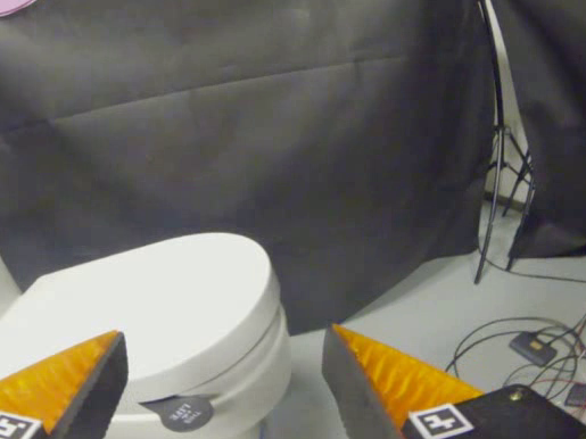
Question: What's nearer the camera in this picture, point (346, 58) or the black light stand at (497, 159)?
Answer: Point (346, 58).

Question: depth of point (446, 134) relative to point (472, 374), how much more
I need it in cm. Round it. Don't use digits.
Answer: Sixteen centimetres.

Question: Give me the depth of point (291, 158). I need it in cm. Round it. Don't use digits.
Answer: Seventy-seven centimetres.

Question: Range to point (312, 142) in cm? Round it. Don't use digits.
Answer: Seventy-six centimetres.

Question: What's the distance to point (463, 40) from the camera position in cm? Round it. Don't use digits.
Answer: Seventy-four centimetres.

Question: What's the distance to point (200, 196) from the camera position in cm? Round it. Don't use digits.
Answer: Seventy-seven centimetres.

